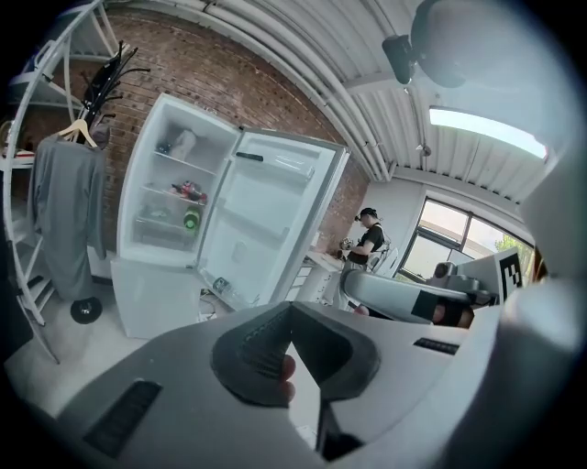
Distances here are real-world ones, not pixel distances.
Question: How far would I have to move to get from point (172, 300) to point (214, 235) in a straight line?
Answer: 51.7 centimetres

Question: Of the two, point (214, 235) and point (215, 324), which is closest to the camera?
Answer: point (215, 324)

Question: Depth to point (265, 173), please.
Answer: 52.7 centimetres

Question: how far between point (322, 256) and point (392, 302)
Answer: 204.1 centimetres

Question: If I'm looking through this camera, how far away is point (388, 219)?
Answer: 239.5 centimetres

Question: Okay, point (172, 300) versus point (392, 302): which one's closer to the camera?
Answer: point (392, 302)

Question: how far apart point (215, 324) and point (388, 219)
Answer: 306.7 centimetres

Question: Point (322, 256) is less than 140 centimetres from camera, true? Write 1 for yes and 0 for no.
Answer: 0

